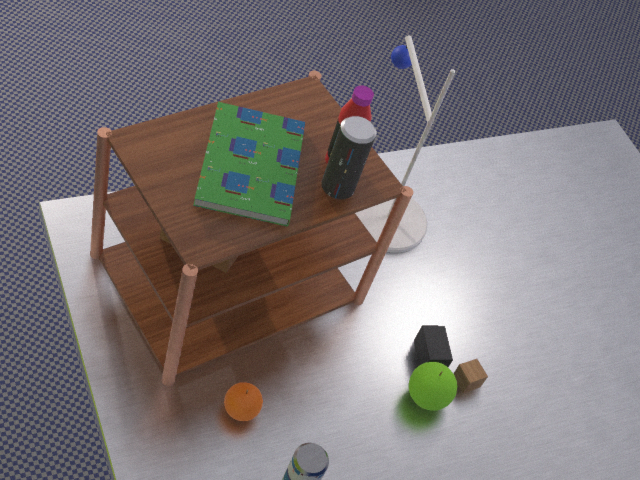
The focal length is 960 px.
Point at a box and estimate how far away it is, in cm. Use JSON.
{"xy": [433, 345], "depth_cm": 165.1}
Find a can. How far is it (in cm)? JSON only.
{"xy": [348, 157], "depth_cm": 138.3}
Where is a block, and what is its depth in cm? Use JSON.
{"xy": [470, 375], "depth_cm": 164.7}
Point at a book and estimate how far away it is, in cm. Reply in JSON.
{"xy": [251, 164], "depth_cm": 144.2}
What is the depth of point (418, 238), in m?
1.845
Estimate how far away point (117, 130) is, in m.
1.446
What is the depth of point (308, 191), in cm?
145.6
